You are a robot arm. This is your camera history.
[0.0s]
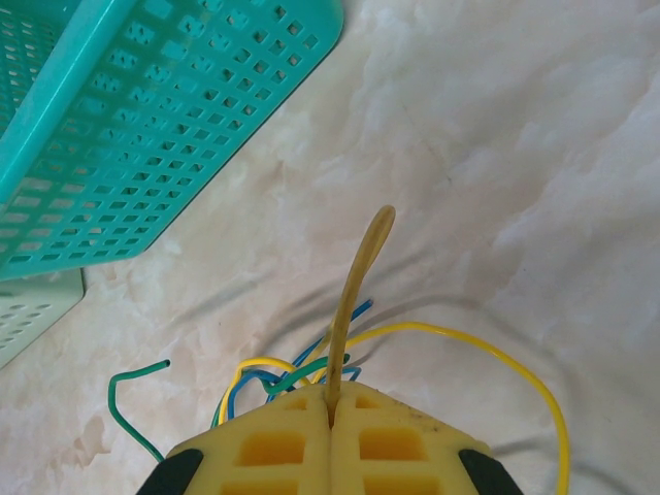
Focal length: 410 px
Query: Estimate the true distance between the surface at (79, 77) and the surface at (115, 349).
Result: Approx. 0.201 meters
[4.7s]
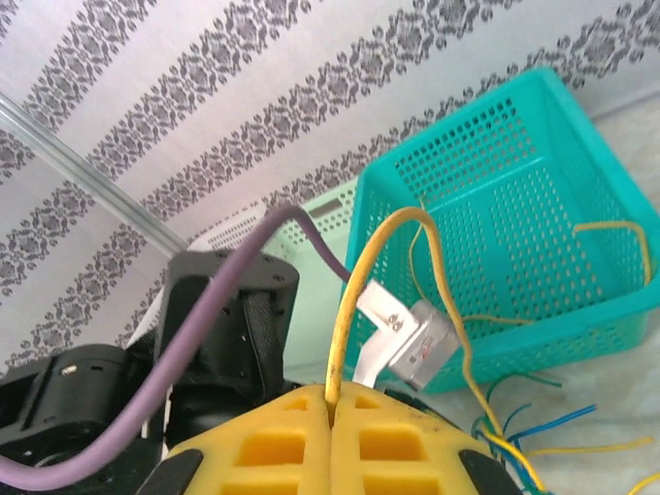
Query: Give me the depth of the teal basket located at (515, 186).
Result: Approx. 0.506 meters
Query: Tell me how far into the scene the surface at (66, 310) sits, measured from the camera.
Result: Approx. 0.765 meters
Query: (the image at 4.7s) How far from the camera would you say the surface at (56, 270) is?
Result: Approx. 0.771 meters
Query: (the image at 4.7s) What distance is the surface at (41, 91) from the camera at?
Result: Approx. 0.730 meters
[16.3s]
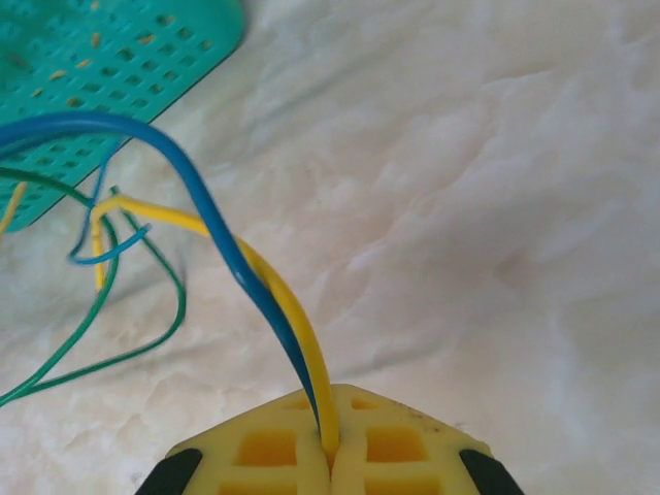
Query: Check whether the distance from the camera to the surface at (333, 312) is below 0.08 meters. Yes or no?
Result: No
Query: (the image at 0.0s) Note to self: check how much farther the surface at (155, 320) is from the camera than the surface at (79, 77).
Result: Approx. 0.130 meters
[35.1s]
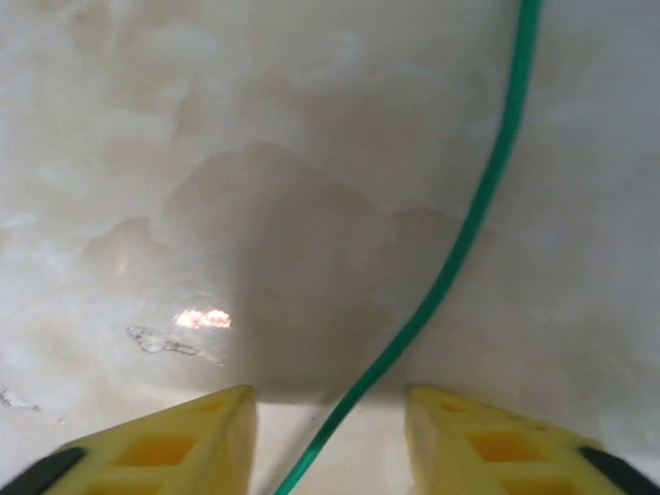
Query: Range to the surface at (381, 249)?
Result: Approx. 0.080 meters
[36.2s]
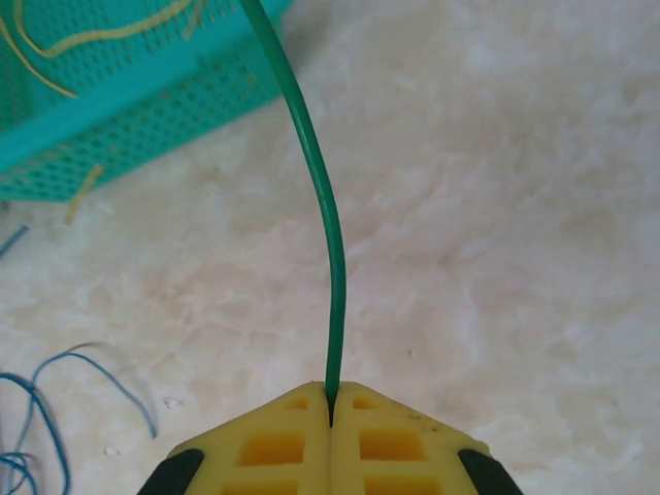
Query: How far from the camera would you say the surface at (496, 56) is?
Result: Approx. 0.260 meters
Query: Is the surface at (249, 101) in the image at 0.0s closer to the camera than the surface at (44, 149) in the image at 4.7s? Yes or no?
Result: Yes
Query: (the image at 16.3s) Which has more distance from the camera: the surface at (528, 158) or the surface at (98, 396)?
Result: The surface at (98, 396)
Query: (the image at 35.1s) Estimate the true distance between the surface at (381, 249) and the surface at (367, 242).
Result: Approx. 0.003 meters
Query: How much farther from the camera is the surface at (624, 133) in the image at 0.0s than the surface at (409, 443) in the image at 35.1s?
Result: 0.036 meters
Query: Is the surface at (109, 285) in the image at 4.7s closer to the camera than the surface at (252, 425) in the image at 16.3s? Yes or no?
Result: No
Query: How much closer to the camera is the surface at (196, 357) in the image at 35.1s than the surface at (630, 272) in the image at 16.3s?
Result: 0.028 meters
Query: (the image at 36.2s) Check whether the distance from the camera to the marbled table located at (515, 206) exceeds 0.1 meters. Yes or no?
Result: Yes
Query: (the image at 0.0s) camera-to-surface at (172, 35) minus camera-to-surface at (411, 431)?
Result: Approx. 0.062 meters
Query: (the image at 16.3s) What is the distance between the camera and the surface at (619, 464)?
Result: Approx. 0.120 meters
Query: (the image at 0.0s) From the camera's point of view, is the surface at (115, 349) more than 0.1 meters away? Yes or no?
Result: Yes
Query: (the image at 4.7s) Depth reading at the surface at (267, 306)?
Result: Approx. 0.199 meters
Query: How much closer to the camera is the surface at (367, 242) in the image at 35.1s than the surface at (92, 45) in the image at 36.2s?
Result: 0.243 meters
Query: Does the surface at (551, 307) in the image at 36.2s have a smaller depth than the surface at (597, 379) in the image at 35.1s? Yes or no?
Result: No
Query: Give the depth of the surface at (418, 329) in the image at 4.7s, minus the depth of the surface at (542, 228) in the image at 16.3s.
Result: 0.083 meters
